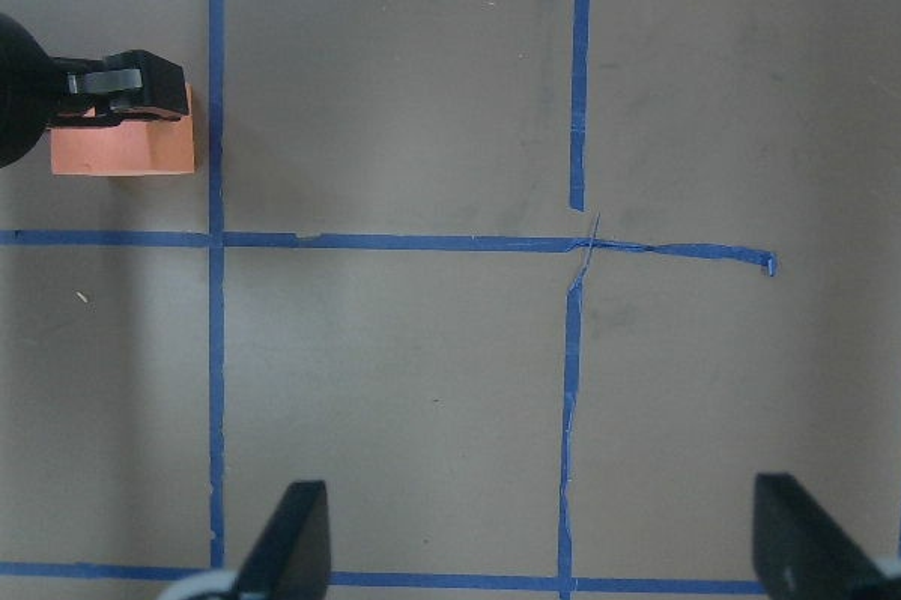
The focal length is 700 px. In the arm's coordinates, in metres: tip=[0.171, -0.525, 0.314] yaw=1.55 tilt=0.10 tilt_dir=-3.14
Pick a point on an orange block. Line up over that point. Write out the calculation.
Orange block: pixel (158, 146)
Where the gripper would land: (508, 325)
Offset right in the image: about -0.211 m
Offset up in the image: about 0.119 m
Image right, in the arm's axes = (cos(yaw), sin(yaw)) = (cos(1.55), sin(1.55)) = (0.021, 1.000)
Image up, in the arm's axes = (-sin(yaw), cos(yaw)) = (-1.000, 0.021)
Move = offset right * image right + offset up * image up = -0.211 * (0.021, 1.000) + 0.119 * (-1.000, 0.021) = (-0.123, -0.209) m
New position = tip + move = (0.171, -0.525) + (-0.123, -0.209) = (0.048, -0.734) m
Distance to move = sqrt((-0.123)^2 + (-0.209)^2) = 0.243 m
Lined up before the move (within 0.02 m)? 0.243 >= 0.02, so no
